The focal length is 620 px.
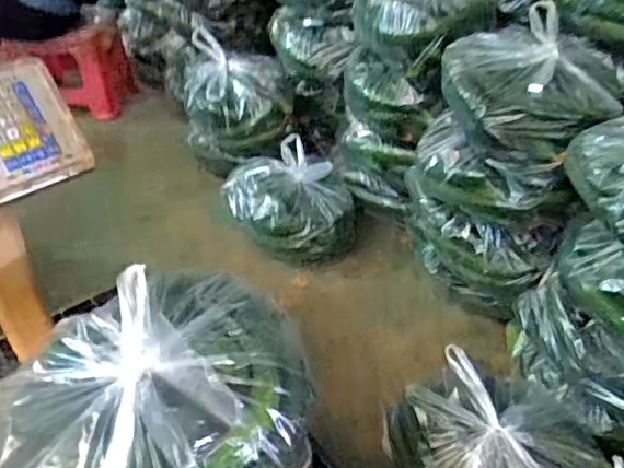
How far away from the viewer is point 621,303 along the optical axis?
884mm

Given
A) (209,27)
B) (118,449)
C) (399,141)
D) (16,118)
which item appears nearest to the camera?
(118,449)

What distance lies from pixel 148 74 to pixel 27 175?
4.869 feet

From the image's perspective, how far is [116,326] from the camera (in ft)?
2.02

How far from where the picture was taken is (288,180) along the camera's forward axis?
1414 millimetres

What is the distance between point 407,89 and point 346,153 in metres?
0.26

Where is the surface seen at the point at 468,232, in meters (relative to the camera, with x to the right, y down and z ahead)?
(0.292, -0.003, 1.154)

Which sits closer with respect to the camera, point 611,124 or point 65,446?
point 65,446

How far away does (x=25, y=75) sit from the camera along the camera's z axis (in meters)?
0.72

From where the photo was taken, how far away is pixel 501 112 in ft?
3.23

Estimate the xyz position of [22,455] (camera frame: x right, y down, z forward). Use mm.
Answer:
(-248, 190, 532)

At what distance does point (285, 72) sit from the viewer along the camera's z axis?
1.59 m

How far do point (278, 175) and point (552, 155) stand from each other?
622 mm

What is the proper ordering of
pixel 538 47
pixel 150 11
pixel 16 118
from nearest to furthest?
pixel 16 118 → pixel 538 47 → pixel 150 11

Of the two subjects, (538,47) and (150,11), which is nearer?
(538,47)

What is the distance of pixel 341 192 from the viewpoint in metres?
1.46

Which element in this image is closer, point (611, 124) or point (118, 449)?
point (118, 449)

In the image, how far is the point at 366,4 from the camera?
1.28m

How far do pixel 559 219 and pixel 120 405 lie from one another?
2.647 feet

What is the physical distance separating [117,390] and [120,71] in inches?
63.05

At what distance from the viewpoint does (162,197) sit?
150.0 cm

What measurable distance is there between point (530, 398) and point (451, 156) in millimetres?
443

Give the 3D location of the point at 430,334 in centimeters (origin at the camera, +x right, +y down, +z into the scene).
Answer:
(22.7, 19.1, 117.9)
